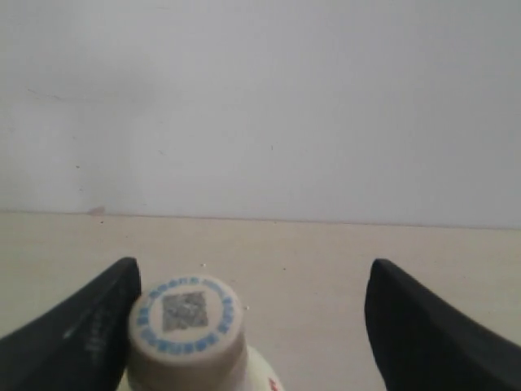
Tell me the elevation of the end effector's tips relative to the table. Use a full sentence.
The tool tip's height over the table is 20.8 cm.
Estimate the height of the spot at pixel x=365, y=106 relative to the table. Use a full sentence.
Relative to the table, the height of the spot at pixel x=365, y=106 is 15.2 cm.
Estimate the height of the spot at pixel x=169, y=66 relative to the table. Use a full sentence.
Relative to the table, the height of the spot at pixel x=169, y=66 is 18.6 cm.
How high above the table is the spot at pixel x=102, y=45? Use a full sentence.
The spot at pixel x=102, y=45 is 20.3 cm above the table.
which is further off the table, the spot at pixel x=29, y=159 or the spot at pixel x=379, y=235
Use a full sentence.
The one that's higher is the spot at pixel x=29, y=159.
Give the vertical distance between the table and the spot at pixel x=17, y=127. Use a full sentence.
Relative to the table, the height of the spot at pixel x=17, y=127 is 11.2 cm.
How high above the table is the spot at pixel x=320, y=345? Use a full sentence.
The spot at pixel x=320, y=345 is 0.0 cm above the table.
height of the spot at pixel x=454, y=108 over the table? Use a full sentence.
Relative to the table, the height of the spot at pixel x=454, y=108 is 15.3 cm.
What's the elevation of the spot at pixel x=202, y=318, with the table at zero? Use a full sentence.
Measured up from the table, the spot at pixel x=202, y=318 is at 21.4 cm.
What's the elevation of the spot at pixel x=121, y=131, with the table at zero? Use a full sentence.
The spot at pixel x=121, y=131 is 11.3 cm above the table.
